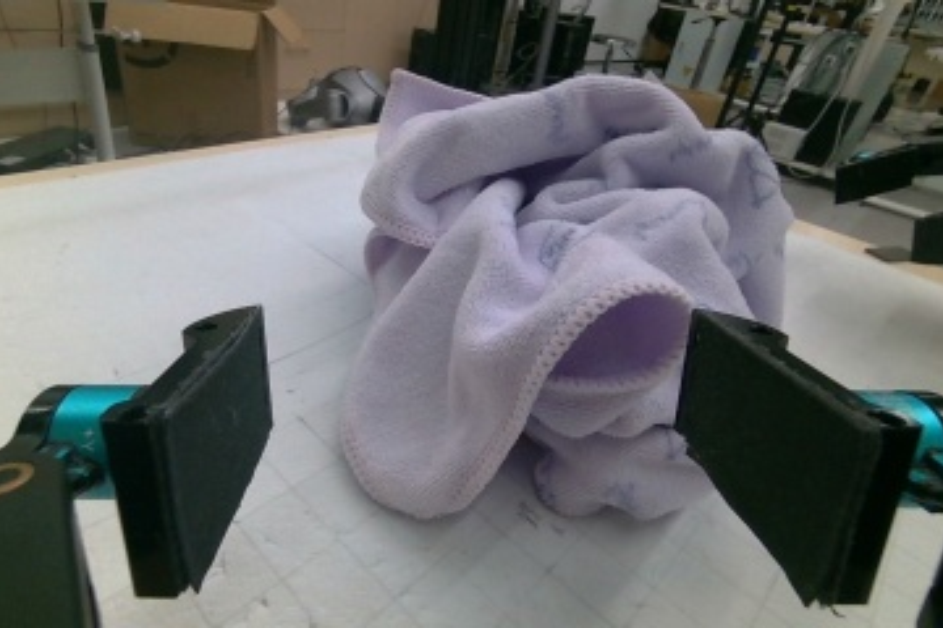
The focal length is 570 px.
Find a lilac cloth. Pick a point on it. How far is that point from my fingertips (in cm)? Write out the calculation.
Where the fingertips would meet: pixel (468, 351), depth ~ 11.4 cm
Lilac cloth: pixel (543, 349), depth ~ 12.2 cm
Forward = object depth - fingertip depth = 12.2 - 11.4 = 0.8 cm
Right of the fingertips ~ 1.7 cm
Down from the fingertips ~ 0.0 cm
Total distance = sqrt(forward**2 + right**2 + down**2) = sqrt(0.8**2 + 1.7**2 + 0.0**2) = 1.9 cm
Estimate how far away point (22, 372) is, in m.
0.205
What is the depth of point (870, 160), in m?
0.329
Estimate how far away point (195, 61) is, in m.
2.080
